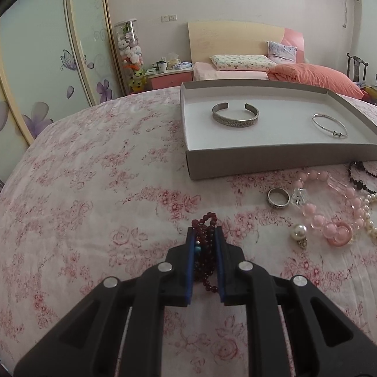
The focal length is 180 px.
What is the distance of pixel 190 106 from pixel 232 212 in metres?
0.202

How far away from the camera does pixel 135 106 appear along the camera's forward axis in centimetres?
31.3

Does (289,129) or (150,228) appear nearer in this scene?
(150,228)

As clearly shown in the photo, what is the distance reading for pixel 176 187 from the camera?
0.164 metres

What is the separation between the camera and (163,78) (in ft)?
5.229

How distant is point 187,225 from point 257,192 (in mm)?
68

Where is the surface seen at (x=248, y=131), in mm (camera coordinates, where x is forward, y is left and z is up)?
(209, -74, 73)

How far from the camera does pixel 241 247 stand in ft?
0.395

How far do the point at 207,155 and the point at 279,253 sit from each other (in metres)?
0.095

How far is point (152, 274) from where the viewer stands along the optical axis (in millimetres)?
71

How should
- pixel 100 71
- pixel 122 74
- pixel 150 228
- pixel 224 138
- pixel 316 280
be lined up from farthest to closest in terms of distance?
pixel 122 74 > pixel 100 71 > pixel 224 138 > pixel 150 228 > pixel 316 280

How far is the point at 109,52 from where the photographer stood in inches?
55.74

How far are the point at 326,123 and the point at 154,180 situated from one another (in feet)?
0.913

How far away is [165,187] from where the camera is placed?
0.166 meters

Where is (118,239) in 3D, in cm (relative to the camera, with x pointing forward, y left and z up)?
(13.6, 5.9, -4.2)

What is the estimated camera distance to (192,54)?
1.608m

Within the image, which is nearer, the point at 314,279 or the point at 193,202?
the point at 314,279
